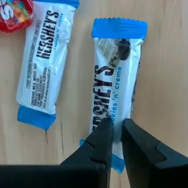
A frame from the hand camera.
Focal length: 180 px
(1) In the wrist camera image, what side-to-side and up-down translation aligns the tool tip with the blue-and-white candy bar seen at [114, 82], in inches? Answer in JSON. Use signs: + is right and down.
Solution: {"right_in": -0.2, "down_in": -1.1}
